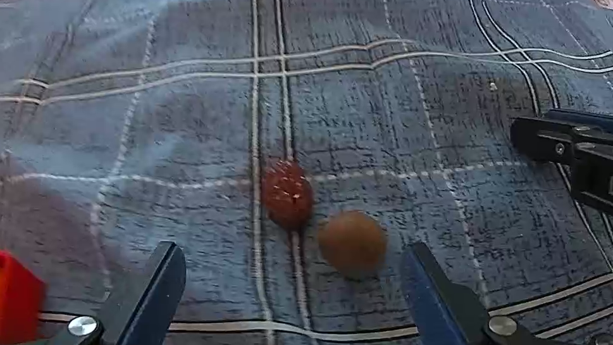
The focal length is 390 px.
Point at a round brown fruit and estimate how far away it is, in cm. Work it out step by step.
Location: (353, 244)
Endpoints: (320, 252), (387, 236)
Apparent size = sqrt((387 - 320)^2 + (252 - 236)^2) = 69 px
Real size ≈ 2.5 cm
Depth = focal length * real size / apparent size = 390 * 2.5 / 69 = 14.1 cm
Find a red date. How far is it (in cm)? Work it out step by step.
Location: (286, 202)
Endpoints: (287, 160), (287, 230)
Apparent size = 230 - 160 = 70 px
Real size ≈ 2.9 cm
Depth = focal length * real size / apparent size = 390 * 2.9 / 70 = 16.2 cm
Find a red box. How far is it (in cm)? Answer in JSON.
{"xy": [7, 275], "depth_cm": 11.3}
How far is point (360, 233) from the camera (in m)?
0.13
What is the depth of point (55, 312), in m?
0.13
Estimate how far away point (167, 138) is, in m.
0.18
